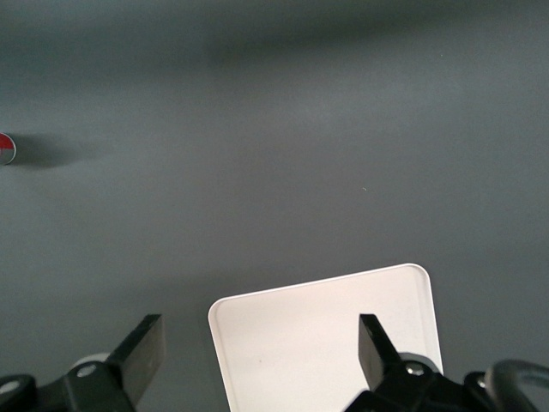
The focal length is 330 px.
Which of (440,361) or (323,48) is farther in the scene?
(440,361)

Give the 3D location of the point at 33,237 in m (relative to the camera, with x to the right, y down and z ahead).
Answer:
(-0.412, 0.052, 0.550)

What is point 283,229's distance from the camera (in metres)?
0.55

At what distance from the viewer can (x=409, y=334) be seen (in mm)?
563

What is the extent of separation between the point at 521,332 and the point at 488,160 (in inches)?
12.03

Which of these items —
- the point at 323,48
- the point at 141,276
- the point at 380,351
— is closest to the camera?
the point at 380,351

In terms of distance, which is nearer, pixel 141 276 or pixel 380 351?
pixel 380 351

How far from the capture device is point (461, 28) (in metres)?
0.51

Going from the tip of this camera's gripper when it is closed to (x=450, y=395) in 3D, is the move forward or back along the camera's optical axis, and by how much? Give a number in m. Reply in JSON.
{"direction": "back", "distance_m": 0.065}

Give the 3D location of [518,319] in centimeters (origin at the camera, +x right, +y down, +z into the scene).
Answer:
(41.3, 19.5, 56.3)

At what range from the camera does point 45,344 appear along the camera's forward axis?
570 millimetres

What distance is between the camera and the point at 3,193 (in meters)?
0.54

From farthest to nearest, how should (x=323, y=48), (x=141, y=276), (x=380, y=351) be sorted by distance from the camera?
1. (x=141, y=276)
2. (x=323, y=48)
3. (x=380, y=351)

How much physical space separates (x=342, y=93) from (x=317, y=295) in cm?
33.4

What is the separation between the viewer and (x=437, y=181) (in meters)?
0.54

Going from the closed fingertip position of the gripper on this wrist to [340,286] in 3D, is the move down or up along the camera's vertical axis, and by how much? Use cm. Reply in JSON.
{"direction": "down", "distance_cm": 8.1}

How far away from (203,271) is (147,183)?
17.3 cm

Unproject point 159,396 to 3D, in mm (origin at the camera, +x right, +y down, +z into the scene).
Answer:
(-210, 336, 581)

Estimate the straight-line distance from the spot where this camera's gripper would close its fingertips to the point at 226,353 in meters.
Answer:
0.47

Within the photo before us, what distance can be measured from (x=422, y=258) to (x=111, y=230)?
521 millimetres

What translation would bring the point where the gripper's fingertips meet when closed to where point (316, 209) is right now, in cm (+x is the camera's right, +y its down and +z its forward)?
(7.3, -4.9, 38.8)

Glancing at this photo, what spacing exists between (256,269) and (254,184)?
0.14 metres

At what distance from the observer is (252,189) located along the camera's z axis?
540 mm

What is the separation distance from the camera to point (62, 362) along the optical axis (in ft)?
1.88

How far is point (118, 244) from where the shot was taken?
1.804ft

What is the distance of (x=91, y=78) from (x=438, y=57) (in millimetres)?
550
